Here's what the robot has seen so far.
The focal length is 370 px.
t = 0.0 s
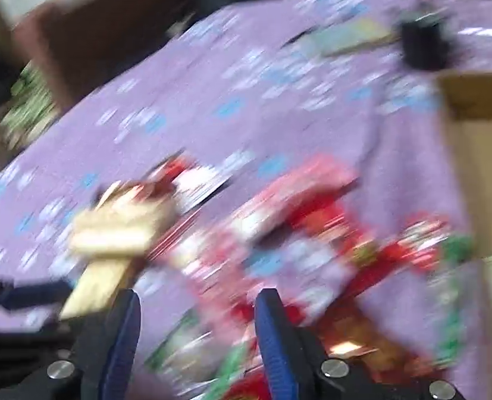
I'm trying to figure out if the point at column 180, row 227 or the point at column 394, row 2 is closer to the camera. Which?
The point at column 180, row 227, by the look of it.
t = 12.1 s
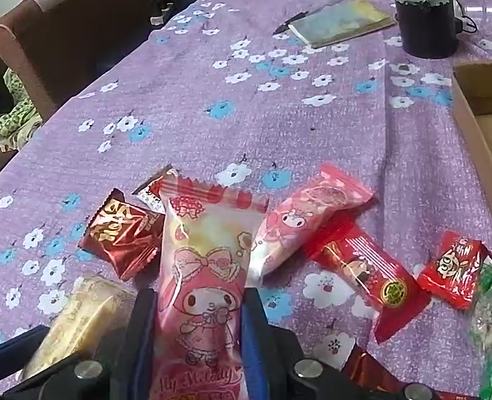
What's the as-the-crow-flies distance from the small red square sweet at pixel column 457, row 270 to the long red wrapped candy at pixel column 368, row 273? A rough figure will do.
Best guess: 46 millimeters.
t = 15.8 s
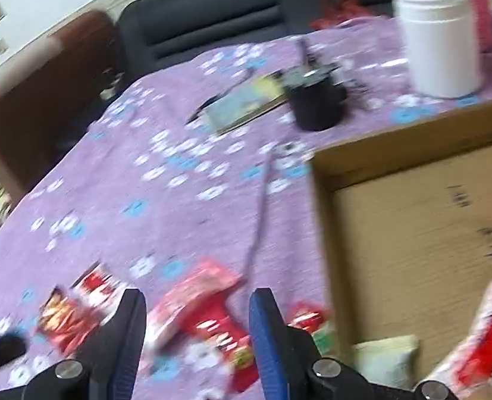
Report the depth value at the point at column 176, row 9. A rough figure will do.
1414 millimeters, roughly.
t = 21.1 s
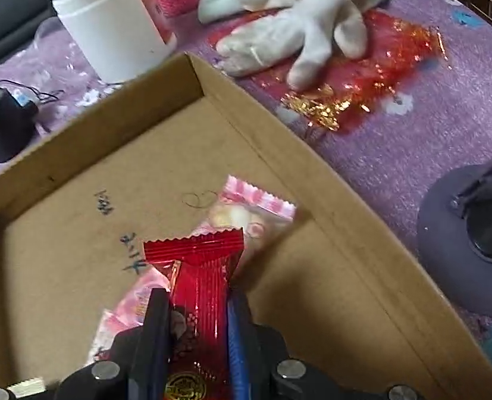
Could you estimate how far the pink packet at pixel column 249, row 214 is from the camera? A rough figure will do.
Depth: 173 millimeters.
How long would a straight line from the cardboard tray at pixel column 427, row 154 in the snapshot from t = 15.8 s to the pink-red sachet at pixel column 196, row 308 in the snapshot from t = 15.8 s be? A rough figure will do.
It comes to 211 millimeters.
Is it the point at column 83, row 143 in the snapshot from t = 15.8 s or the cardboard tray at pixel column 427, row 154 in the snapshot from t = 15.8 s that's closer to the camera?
The cardboard tray at pixel column 427, row 154 in the snapshot from t = 15.8 s is nearer the lens.
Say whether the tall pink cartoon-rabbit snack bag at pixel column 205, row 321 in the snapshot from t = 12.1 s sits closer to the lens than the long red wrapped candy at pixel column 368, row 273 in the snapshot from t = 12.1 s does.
Yes
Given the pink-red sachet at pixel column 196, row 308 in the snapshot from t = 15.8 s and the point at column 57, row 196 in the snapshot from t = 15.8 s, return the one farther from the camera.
Looks like the point at column 57, row 196 in the snapshot from t = 15.8 s.
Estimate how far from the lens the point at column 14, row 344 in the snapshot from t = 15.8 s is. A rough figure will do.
Roughly 182 millimeters.
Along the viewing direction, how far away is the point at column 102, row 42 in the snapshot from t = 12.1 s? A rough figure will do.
Looks like 1331 millimeters.
